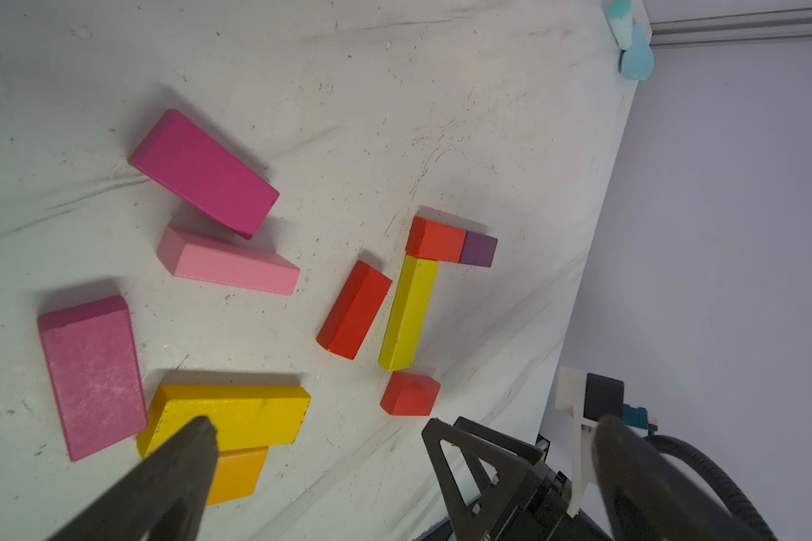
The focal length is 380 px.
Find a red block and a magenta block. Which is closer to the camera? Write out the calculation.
Red block: pixel (352, 316), depth ≈ 26.1 cm
Magenta block: pixel (86, 334), depth ≈ 15.5 cm
Comparison: 15.5 < 26.1
Closer: magenta block
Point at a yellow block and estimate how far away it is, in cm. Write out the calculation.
Location: (419, 269)
Edge pixels: (394, 370), (422, 259)
Size in the image = √((422 − 394)² + (370 − 259)²) = 114 px
Physical size ≈ 8.9 cm
Depth = focal length × physical size ÷ size in the image = 380 × 8.9 ÷ 114 = 29.7 cm
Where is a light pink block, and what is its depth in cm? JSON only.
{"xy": [206, 260], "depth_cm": 16.9}
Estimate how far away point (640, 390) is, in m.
0.619
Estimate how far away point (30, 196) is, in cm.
14.5
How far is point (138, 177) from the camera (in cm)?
16.9
